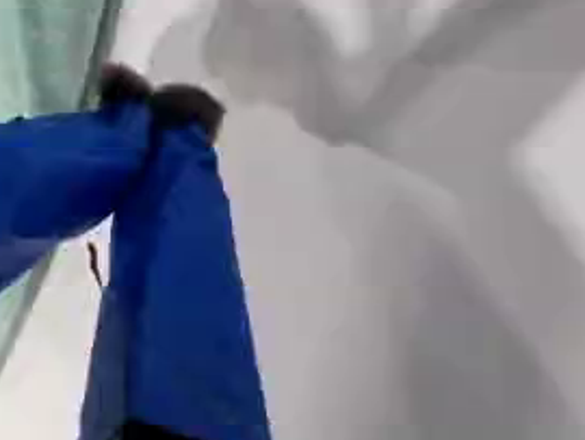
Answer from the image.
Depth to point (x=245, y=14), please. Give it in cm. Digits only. 17.8
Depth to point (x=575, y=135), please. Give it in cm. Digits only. 15.5
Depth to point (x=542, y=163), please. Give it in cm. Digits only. 15.8
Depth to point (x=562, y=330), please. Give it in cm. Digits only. 16.2
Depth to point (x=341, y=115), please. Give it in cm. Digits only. 17.3
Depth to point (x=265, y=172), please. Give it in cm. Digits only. 18.2
